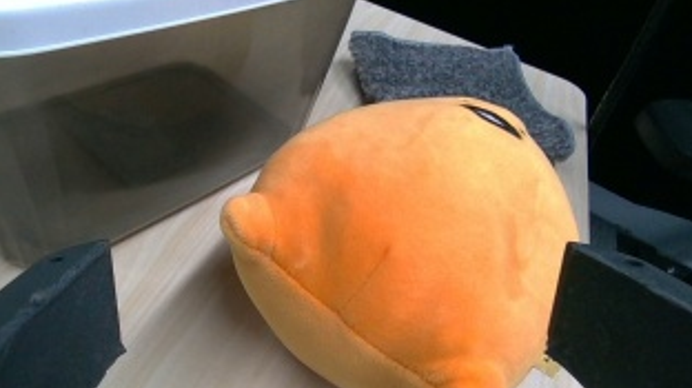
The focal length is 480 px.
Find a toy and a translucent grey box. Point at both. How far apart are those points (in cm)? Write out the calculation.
Toy: at (398, 238), depth ~ 14.7 cm
Translucent grey box: at (120, 143), depth ~ 19.9 cm
Gap in the image plane ~ 11.0 cm
Depth gap = 19.9 - 14.7 = 5.2 cm
Distance = sqrt(gap in the image plane**2 + depth gap**2) = sqrt(11.0**2 + 5.2**2) = 12.2 cm
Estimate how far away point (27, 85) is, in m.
0.152
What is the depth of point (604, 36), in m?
0.771
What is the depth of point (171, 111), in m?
0.208
